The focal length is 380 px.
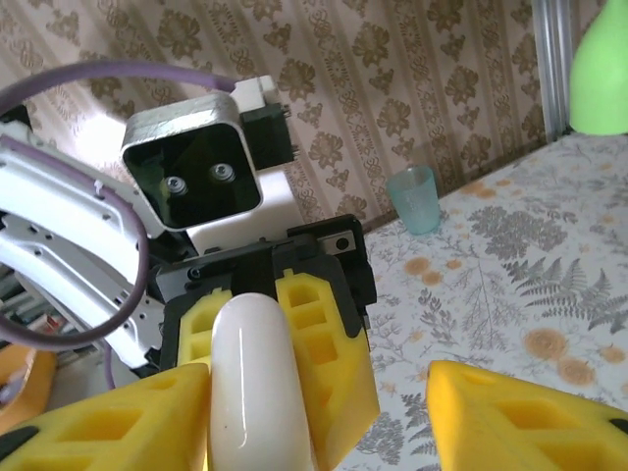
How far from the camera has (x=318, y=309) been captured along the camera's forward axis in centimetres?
13.4

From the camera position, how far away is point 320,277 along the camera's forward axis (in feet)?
0.473

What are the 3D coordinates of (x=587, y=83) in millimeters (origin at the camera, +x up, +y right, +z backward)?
(146, 262, -366)

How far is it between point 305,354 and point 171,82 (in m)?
0.619

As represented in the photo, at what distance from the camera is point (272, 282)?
16.4cm

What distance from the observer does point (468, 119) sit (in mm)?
754

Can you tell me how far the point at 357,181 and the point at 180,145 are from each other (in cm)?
64.9

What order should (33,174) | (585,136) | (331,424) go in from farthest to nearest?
1. (585,136)
2. (33,174)
3. (331,424)

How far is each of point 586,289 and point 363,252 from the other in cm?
39.0

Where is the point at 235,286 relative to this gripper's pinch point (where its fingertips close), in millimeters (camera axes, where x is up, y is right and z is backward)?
(15, -34, -64)

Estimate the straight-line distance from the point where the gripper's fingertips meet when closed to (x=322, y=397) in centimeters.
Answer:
1.9

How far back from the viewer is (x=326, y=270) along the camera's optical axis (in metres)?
0.146

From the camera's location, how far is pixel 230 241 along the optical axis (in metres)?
0.181

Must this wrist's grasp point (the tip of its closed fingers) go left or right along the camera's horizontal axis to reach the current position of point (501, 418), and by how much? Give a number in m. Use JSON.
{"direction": "right", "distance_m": 0.030}

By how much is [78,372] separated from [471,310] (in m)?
0.719

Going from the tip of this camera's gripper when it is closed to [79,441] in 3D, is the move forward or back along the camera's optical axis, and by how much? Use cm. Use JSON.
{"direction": "back", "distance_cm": 3.4}

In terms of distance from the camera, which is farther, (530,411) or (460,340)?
(460,340)

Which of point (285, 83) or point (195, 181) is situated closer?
point (195, 181)

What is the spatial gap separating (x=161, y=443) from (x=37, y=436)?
0.019 meters

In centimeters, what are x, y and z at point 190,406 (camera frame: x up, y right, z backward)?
(-3.6, -2.6, -7.9)

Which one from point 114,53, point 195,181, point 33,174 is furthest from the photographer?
point 114,53

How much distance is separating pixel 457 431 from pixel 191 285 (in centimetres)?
12.1

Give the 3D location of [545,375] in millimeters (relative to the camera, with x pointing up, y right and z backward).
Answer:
(-140, 228, -379)

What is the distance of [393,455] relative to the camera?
375 millimetres

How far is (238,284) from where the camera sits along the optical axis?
0.161 meters

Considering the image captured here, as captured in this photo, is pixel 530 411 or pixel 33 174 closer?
pixel 530 411

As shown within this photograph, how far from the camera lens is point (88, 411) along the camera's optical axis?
69mm
